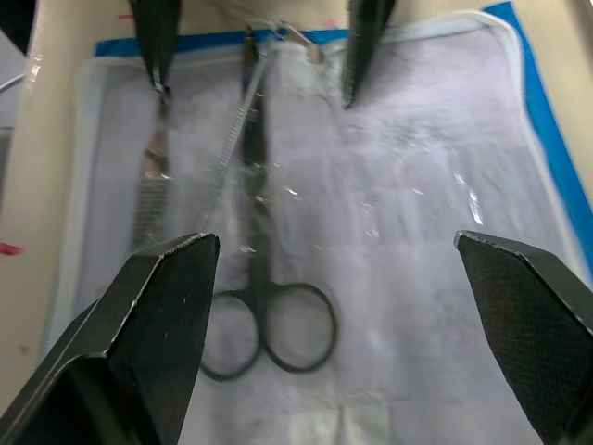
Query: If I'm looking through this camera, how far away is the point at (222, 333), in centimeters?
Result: 11.4
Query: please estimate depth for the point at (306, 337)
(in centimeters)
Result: 11.3
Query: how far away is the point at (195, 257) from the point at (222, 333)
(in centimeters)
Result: 3.8
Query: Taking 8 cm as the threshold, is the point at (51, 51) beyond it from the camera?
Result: yep
